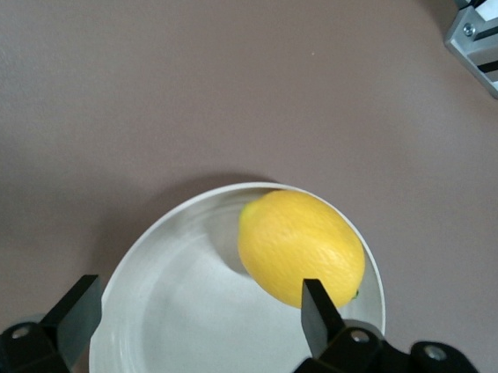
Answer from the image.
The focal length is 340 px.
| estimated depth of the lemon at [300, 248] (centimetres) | 18.0 |
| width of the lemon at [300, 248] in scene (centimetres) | 7.6 |
